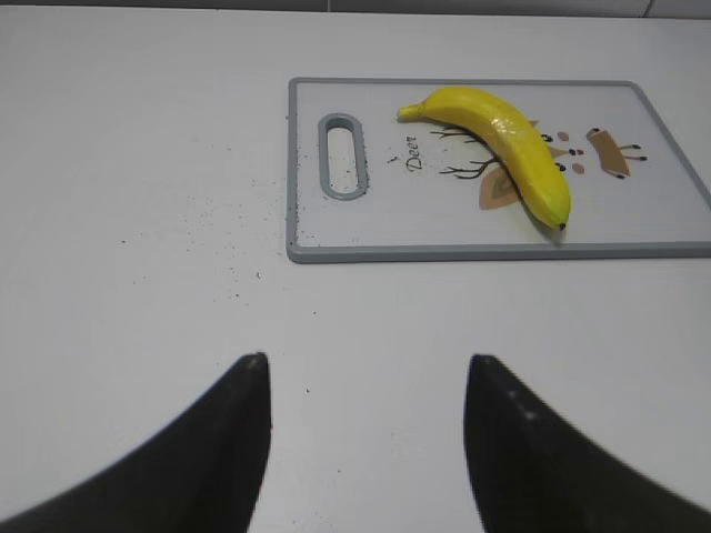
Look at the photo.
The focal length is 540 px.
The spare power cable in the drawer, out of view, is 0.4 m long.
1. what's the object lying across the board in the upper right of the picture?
It's a yellow banana.
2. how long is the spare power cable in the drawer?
0.4 m
3. How far back from the lens is the spot at pixel (x=26, y=324)? Give it in inches.
About 14.5 inches.
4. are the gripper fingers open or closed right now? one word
Open
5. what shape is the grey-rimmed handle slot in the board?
long rounded oval
6. Which object has the greater depth, the spot at pixel (x=664, y=221) or the spot at pixel (x=547, y=28)?
The spot at pixel (x=547, y=28).
7. Would you say the spot at pixel (x=336, y=249) is behind the spot at pixel (x=82, y=78), depth-wise, from the camera's view? Write 1 for yes and 0 for no.
0
8. Work out how far the board near (x=306, y=167) is from the camera's viewpoint. Give it in inches.
About 18.5 inches.
